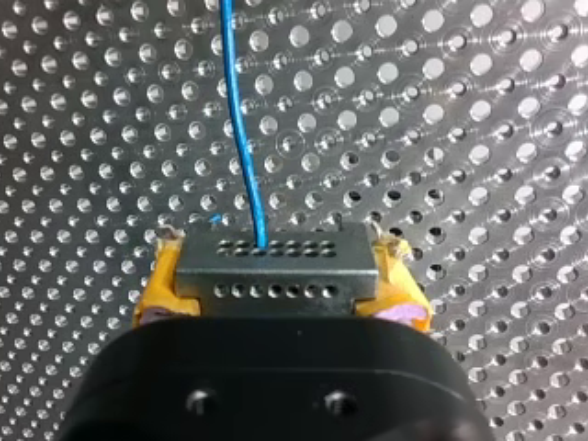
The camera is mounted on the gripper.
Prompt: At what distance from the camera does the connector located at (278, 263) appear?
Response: 117 mm

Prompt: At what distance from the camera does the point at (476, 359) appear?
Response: 298 mm

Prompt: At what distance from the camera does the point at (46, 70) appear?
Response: 299 mm

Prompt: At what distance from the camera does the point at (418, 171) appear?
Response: 270 mm

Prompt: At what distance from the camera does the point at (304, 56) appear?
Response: 263 mm

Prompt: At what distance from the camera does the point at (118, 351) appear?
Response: 85 mm

